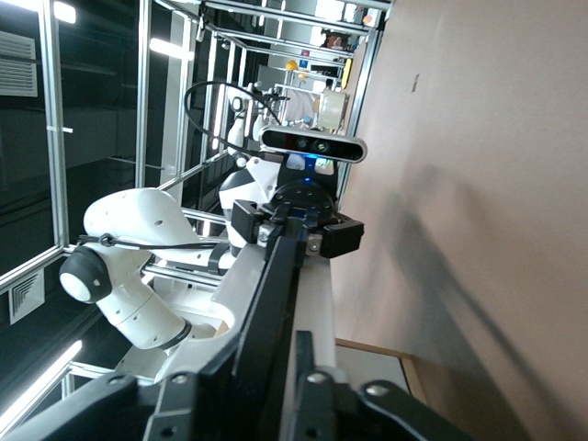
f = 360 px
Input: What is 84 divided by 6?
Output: It's 14.
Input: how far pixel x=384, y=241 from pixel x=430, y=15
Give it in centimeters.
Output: Roughly 39.5 centimetres
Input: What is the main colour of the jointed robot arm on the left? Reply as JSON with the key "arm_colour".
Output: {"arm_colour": "white"}
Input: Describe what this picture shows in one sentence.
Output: A sideways view of a robot workspace with a white jointed arm, a camera on a black mount, metal framing and a plain brownish surface on the right.
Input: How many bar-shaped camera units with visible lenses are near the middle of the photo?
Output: Just one.
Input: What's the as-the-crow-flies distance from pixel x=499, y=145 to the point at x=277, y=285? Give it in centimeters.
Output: Roughly 22.8 centimetres
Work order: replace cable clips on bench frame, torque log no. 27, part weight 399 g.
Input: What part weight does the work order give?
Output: The work order gives a part weight of 399 g.
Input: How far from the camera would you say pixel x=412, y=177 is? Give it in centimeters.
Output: Roughly 51.9 centimetres
